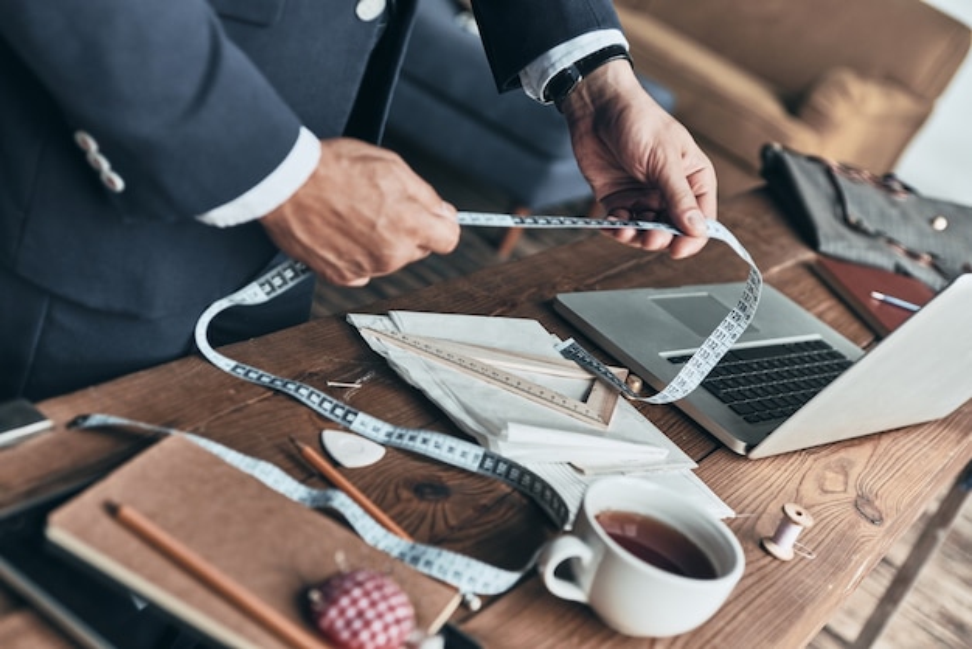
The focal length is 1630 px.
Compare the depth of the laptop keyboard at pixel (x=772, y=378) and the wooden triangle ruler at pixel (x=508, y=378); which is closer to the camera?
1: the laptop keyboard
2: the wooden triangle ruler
2: the wooden triangle ruler
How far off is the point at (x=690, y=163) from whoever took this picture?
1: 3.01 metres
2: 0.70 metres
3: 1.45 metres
3: 1.45 metres
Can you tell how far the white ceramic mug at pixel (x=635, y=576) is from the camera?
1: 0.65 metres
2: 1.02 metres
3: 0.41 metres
2: 1.02 metres
